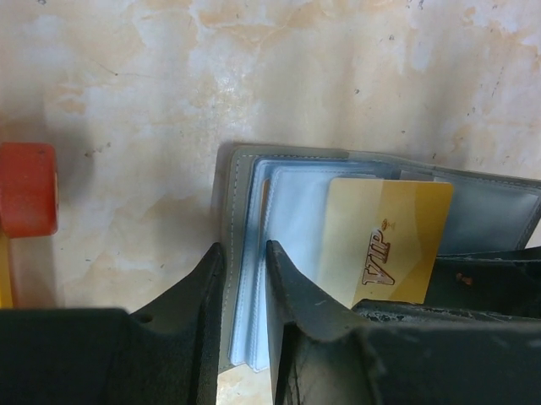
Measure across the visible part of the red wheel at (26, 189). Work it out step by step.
True size ≈ 2.6 cm
Edges: (26, 143), (26, 236)
Apparent size = 236 - 143 = 93 px
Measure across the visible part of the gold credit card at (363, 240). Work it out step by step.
True size ≈ 5.2 cm
Edges: (323, 235), (437, 250)
Apparent size = √((437 - 323)² + (250 - 235)²) = 115 px
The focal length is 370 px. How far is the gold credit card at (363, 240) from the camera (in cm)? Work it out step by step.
Distance = focal length × true size / apparent size = 370 × 5.2 / 115 = 16.7 cm
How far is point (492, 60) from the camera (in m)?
0.181
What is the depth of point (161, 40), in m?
0.117
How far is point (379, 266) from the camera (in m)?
0.167
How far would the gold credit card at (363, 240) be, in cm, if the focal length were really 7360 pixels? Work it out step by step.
Distance = focal length × true size / apparent size = 7360 × 5.2 / 115 = 332.8 cm
